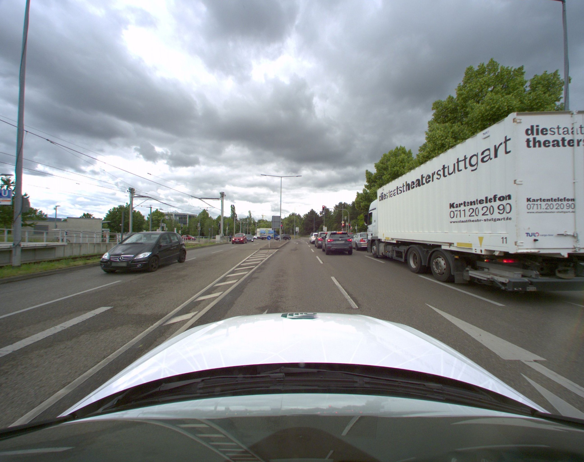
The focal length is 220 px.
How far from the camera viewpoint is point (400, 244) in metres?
10.6

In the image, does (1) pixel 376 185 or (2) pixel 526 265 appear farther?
(1) pixel 376 185

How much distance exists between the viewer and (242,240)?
32.1 meters

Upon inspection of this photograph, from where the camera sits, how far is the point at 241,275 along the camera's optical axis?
7912 mm

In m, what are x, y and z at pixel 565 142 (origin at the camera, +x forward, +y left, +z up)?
(4.08, -5.03, 1.60)

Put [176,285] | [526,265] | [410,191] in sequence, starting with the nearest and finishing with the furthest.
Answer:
1. [526,265]
2. [176,285]
3. [410,191]

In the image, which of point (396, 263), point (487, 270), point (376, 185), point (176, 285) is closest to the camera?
point (487, 270)

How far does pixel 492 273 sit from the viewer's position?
4.90 metres

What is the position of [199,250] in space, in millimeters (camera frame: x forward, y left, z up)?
(20044, 8816, -1864)

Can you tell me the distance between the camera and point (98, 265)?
1027cm

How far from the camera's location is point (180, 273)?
8.31m

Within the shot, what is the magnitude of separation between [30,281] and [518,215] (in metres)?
13.1

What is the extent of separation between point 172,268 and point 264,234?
53.7 m

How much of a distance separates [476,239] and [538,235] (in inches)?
38.2

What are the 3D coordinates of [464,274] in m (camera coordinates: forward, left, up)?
(5.73, -4.42, -1.16)

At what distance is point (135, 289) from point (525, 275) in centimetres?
936

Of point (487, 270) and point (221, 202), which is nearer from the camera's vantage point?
point (487, 270)

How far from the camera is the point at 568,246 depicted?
13.4ft

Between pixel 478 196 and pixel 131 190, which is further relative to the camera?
pixel 131 190

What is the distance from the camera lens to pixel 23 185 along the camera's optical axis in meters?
8.33

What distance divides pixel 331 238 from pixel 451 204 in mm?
8320

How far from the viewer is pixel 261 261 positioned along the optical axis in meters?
11.4

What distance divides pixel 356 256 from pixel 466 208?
824 centimetres
